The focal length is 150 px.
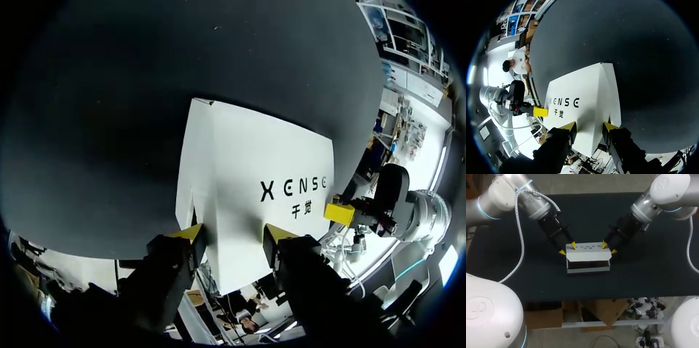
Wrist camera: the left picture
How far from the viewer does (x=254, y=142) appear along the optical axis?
0.408 ft

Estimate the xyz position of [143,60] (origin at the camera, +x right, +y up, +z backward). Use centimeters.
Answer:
(-7.3, 8.9, -8.4)

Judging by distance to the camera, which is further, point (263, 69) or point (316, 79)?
point (316, 79)

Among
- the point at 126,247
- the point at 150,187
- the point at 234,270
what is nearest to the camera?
the point at 234,270

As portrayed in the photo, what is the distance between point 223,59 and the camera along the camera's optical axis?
0.376 feet

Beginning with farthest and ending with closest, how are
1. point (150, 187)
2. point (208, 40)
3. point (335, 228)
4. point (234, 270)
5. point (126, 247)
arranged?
1. point (335, 228)
2. point (126, 247)
3. point (150, 187)
4. point (234, 270)
5. point (208, 40)

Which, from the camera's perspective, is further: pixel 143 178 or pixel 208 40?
pixel 143 178

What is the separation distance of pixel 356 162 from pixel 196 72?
0.636 metres

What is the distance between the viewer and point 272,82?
0.149 metres

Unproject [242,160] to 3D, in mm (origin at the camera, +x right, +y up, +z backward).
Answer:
(6, 8, -118)

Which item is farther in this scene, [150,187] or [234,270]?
[150,187]

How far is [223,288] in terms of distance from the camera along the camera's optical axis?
116mm

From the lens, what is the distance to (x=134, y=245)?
0.174m

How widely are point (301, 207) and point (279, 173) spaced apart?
7.1 cm

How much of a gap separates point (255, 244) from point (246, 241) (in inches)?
0.52

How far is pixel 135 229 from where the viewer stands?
0.162 meters

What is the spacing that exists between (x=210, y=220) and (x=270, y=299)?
3389 mm

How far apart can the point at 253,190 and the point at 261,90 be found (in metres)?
0.107

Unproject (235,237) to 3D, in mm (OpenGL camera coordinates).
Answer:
(1, -56, -120)

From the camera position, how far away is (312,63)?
6.13 inches

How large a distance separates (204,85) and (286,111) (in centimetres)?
11.0

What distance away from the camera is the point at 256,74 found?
137mm

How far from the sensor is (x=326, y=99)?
0.671 feet
